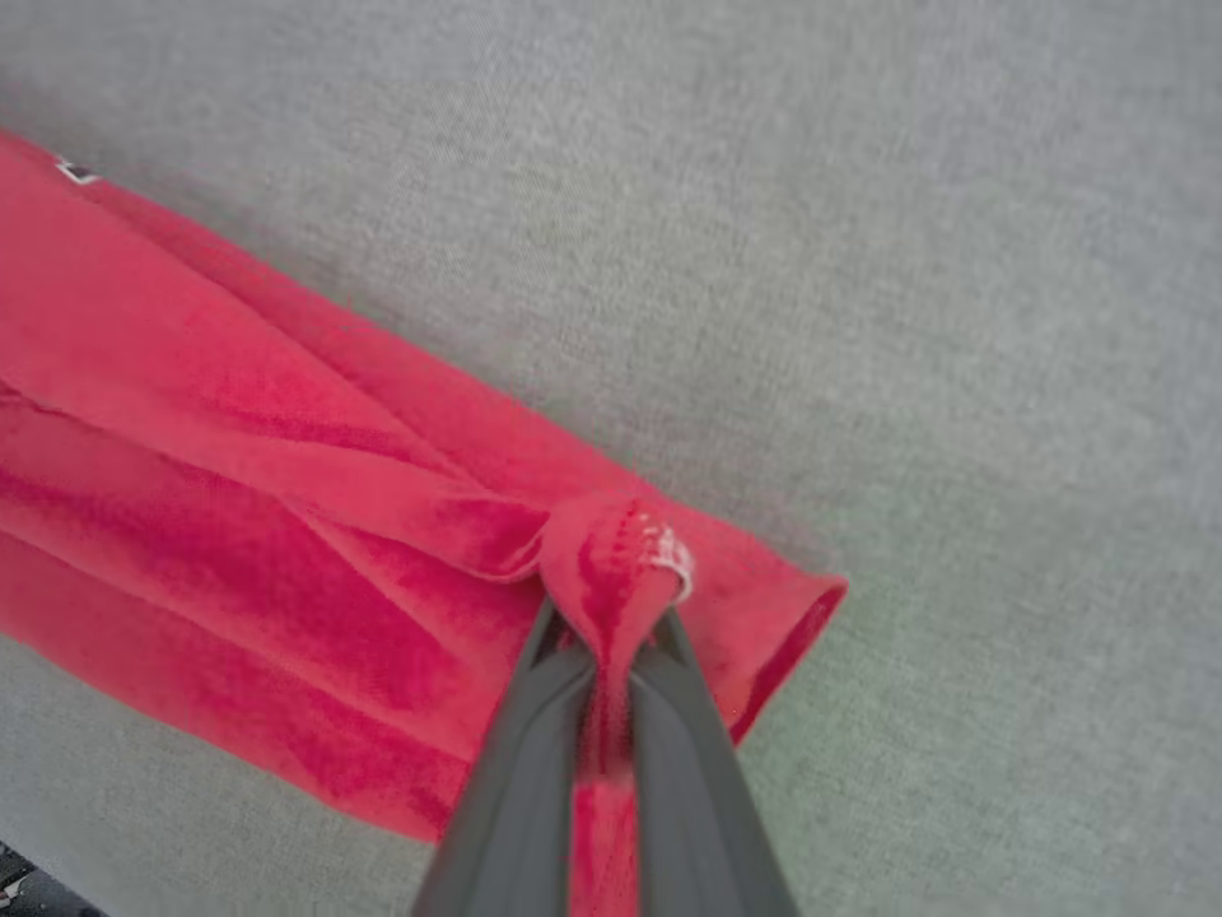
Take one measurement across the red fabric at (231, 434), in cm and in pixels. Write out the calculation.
Physical size ~ 12.4 cm
Opposite edges: (90, 682), (311, 295)
Apparent size = sqrt((311 - 90)**2 + (682 - 295)**2) = 446 px
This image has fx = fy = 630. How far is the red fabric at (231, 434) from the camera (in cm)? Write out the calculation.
Distance = focal length * physical size / apparent size = 630 * 12.4 / 446 = 17.5 cm
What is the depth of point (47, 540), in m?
0.165
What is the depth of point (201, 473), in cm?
15.9
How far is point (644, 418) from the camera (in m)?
0.159
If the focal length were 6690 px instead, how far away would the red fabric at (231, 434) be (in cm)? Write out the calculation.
Distance = focal length * physical size / apparent size = 6690 * 12.4 / 446 = 186.0 cm
